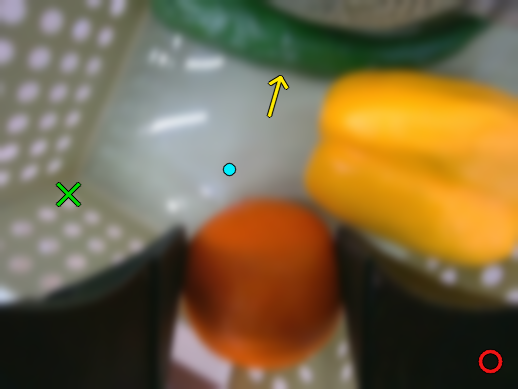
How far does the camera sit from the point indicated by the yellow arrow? 160 millimeters
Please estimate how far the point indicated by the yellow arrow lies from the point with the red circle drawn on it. 142 millimeters
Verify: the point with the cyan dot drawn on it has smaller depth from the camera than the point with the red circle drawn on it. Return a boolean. False
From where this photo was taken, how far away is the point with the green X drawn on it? 176 millimeters
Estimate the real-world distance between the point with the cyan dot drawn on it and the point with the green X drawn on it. 89 millimeters
